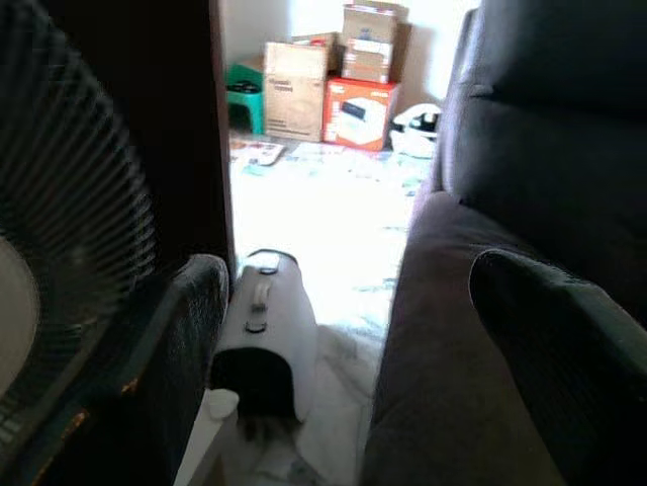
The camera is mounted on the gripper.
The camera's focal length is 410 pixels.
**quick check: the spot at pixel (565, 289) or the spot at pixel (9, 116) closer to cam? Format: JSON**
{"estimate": "spot at pixel (565, 289)"}

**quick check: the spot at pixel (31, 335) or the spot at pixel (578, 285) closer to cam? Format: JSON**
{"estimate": "spot at pixel (578, 285)"}

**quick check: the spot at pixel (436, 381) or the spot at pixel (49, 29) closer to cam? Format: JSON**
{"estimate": "spot at pixel (49, 29)"}

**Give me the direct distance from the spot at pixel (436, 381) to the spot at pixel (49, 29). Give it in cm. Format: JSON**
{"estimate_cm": 38.6}

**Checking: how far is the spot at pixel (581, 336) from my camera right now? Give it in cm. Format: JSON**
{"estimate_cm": 6.6}

